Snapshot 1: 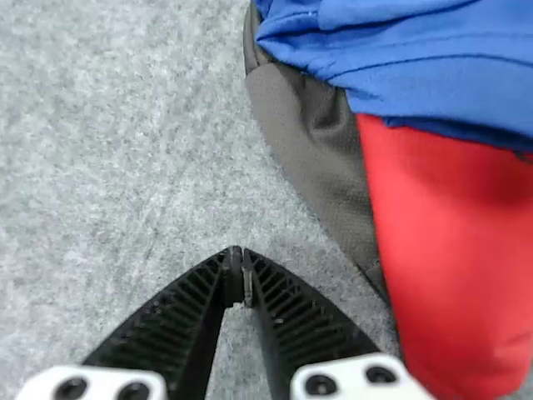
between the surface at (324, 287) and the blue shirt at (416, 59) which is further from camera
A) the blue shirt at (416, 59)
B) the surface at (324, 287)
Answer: B) the surface at (324, 287)
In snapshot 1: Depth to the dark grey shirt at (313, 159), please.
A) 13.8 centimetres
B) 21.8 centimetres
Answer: A) 13.8 centimetres
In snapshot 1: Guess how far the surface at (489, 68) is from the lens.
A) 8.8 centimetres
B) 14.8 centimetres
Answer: A) 8.8 centimetres
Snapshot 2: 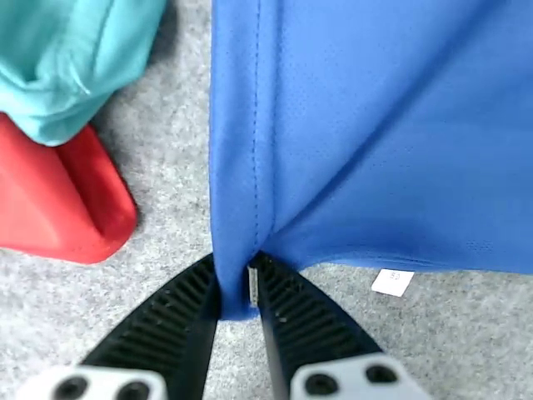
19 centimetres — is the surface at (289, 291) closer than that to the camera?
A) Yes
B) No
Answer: A) Yes
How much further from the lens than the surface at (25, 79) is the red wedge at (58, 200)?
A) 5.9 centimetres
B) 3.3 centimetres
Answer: B) 3.3 centimetres
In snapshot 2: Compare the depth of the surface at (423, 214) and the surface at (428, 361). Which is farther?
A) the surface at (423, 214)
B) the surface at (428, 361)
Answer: B) the surface at (428, 361)
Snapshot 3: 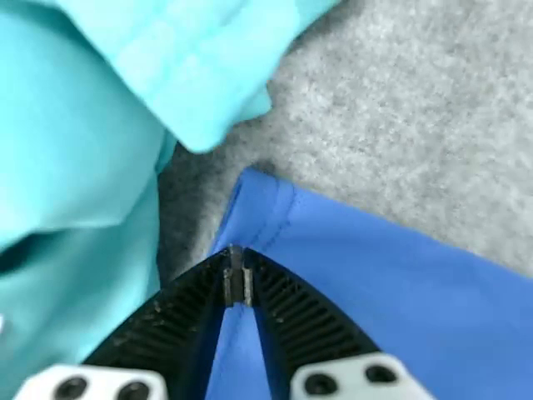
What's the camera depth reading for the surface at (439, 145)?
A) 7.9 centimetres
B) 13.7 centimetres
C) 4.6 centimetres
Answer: B) 13.7 centimetres
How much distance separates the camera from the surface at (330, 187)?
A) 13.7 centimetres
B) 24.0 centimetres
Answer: A) 13.7 centimetres
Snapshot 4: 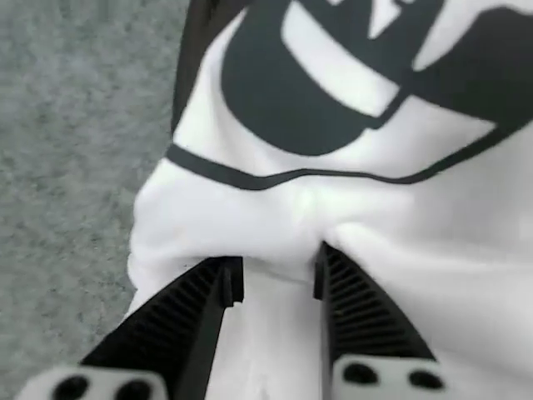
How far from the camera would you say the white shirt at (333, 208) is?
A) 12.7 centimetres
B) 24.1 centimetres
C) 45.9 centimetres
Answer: A) 12.7 centimetres
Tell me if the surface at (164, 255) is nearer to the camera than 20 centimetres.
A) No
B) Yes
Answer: B) Yes
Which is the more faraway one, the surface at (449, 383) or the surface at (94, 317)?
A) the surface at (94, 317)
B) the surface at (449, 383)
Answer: A) the surface at (94, 317)
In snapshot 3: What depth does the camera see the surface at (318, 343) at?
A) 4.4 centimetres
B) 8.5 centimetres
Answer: B) 8.5 centimetres
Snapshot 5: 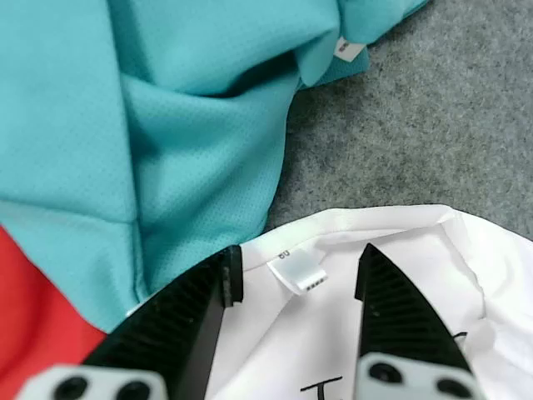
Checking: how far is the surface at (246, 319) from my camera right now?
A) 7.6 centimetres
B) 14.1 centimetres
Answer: B) 14.1 centimetres
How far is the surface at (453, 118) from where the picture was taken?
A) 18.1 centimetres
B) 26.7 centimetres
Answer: A) 18.1 centimetres
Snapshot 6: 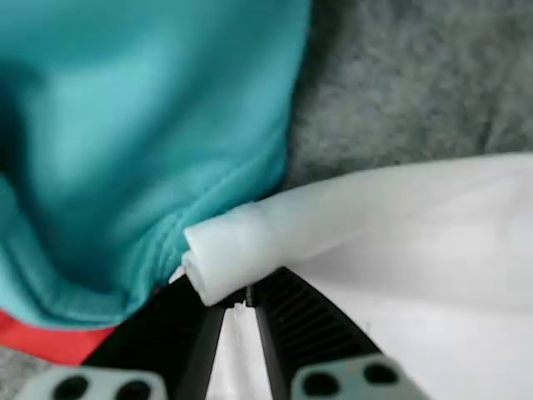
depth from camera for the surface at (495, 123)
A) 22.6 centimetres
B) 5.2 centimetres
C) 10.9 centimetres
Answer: C) 10.9 centimetres
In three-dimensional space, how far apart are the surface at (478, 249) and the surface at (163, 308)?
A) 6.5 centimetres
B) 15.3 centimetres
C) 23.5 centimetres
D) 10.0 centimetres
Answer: D) 10.0 centimetres
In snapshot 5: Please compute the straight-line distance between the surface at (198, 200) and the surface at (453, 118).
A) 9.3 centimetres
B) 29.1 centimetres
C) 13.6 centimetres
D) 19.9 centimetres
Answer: C) 13.6 centimetres
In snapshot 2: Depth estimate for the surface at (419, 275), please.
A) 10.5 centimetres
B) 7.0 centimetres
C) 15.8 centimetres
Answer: C) 15.8 centimetres
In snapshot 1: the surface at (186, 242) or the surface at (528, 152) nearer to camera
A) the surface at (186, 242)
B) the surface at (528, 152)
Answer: B) the surface at (528, 152)
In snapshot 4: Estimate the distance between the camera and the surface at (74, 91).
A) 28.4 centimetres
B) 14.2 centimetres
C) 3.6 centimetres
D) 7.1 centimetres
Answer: B) 14.2 centimetres
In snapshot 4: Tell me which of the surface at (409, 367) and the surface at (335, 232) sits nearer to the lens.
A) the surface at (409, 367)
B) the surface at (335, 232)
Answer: A) the surface at (409, 367)
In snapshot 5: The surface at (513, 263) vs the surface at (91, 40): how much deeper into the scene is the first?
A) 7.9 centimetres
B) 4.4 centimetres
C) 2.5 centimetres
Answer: A) 7.9 centimetres
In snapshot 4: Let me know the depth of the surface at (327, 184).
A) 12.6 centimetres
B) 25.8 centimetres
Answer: A) 12.6 centimetres
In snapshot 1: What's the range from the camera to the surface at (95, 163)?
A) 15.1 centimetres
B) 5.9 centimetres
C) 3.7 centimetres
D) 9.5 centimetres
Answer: A) 15.1 centimetres
